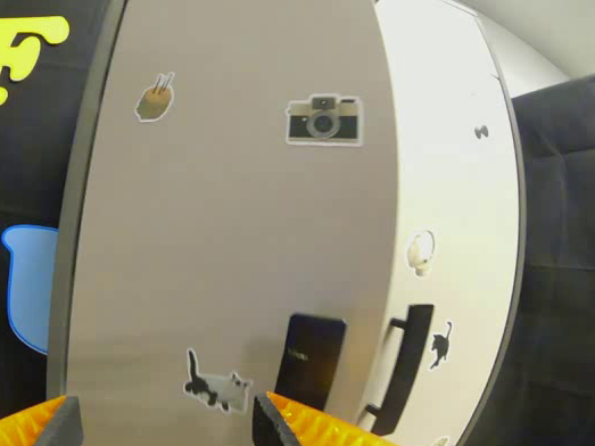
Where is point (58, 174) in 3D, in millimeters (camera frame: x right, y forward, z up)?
(-458, 593, 114)

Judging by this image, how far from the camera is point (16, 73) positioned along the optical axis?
558 millimetres

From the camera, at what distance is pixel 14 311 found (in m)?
0.521

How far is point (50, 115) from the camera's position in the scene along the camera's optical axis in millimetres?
593

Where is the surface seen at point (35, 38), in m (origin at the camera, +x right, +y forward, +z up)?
(-0.557, 0.583, 0.516)

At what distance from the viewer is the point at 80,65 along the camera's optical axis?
0.631 meters

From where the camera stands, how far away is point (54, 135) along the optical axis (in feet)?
1.948

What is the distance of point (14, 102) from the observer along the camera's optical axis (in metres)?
0.554

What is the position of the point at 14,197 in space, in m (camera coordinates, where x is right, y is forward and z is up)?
(-0.538, 0.544, 0.062)

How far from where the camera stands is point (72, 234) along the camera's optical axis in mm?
265

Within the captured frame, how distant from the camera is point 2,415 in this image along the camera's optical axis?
471mm

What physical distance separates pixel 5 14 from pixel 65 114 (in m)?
0.415

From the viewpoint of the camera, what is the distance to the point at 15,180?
0.548 meters

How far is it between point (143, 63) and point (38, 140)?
48.7cm

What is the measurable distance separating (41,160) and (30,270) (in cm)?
25.5
